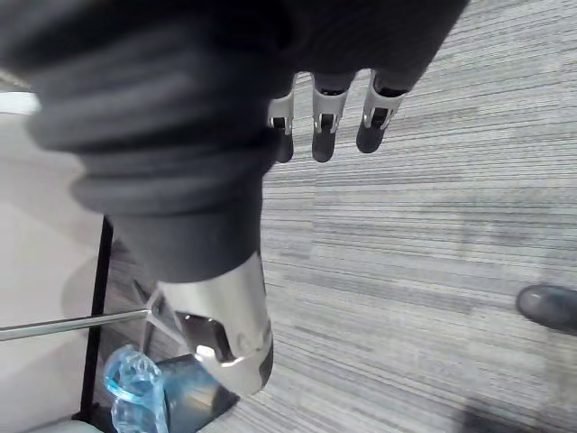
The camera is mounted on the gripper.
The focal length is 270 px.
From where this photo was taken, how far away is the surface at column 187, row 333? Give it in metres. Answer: Estimated at 0.068m.
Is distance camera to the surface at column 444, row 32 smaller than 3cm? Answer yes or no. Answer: No
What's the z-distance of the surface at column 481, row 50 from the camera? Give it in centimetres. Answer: The depth is 53.5cm.
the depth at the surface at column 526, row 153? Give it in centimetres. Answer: Around 48.1cm.
